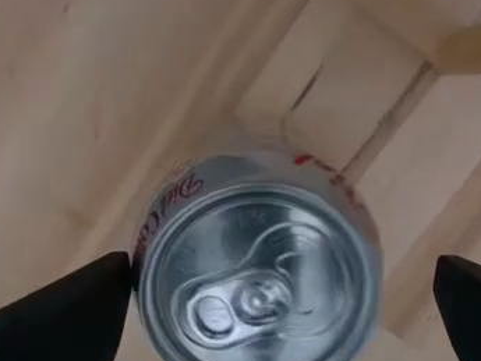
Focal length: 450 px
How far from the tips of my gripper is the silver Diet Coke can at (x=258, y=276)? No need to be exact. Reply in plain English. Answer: Right now, the silver Diet Coke can at (x=258, y=276) is 2 cm from the gripper tips.
